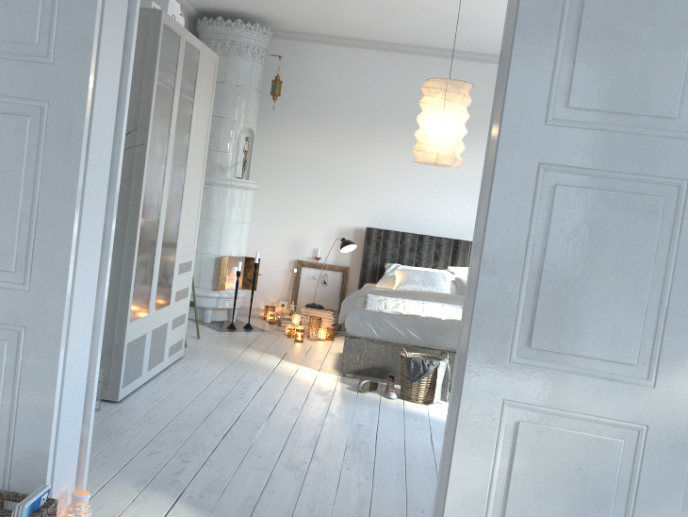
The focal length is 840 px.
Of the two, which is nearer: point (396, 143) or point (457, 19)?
point (457, 19)

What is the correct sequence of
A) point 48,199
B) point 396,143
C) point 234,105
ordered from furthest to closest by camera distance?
point 396,143 > point 234,105 > point 48,199

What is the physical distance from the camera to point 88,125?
261 centimetres

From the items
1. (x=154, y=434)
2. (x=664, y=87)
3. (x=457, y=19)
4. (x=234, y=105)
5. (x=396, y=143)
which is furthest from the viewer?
(x=396, y=143)

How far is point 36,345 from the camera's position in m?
2.64

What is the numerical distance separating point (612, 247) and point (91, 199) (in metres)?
1.66

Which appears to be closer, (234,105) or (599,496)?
(599,496)

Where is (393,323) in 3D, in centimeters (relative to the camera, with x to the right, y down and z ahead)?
(36, 47, 606)

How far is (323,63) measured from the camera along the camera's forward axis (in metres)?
8.15

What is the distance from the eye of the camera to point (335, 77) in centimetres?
815

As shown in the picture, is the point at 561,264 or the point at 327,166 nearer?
the point at 561,264

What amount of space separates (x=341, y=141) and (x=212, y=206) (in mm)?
1494

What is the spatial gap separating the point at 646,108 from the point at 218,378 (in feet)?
12.4

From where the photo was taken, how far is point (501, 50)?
284 centimetres

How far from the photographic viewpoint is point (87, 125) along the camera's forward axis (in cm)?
260

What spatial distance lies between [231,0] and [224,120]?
106 cm

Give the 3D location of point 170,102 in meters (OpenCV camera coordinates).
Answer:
(-1.02, -0.92, 4.89)

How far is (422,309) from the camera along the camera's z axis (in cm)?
609

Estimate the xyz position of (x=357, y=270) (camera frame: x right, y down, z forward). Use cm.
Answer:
(13, 12, 826)

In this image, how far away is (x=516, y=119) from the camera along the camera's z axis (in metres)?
2.50

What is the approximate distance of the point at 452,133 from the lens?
17.2ft

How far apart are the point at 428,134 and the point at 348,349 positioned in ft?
5.72

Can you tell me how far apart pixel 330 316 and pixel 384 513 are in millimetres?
4291
